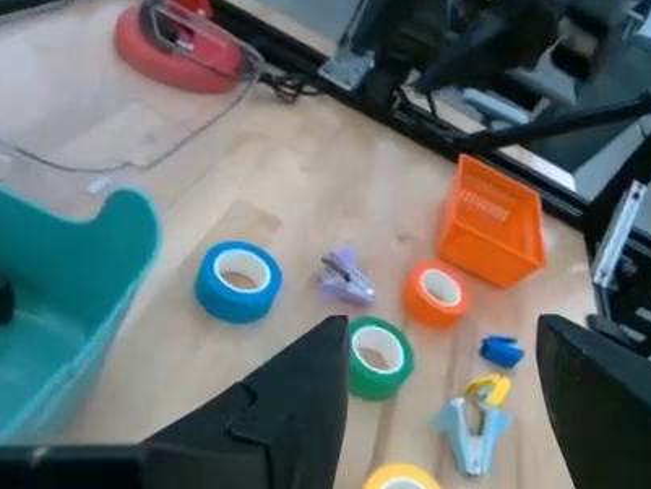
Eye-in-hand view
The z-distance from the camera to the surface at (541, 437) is 42.8 cm.
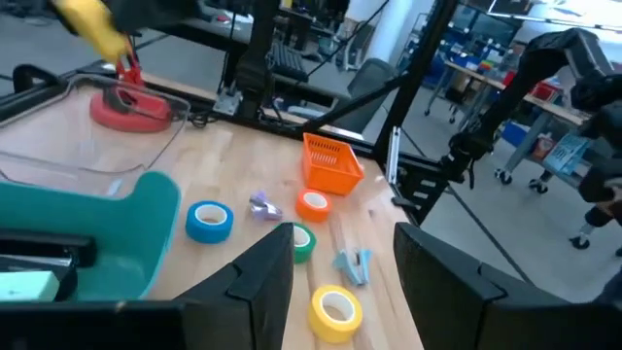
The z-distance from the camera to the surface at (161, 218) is 30.8 cm.
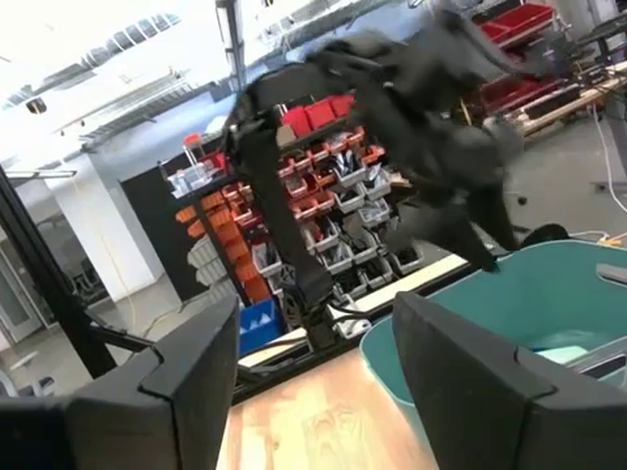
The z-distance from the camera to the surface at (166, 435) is 5.4 cm.
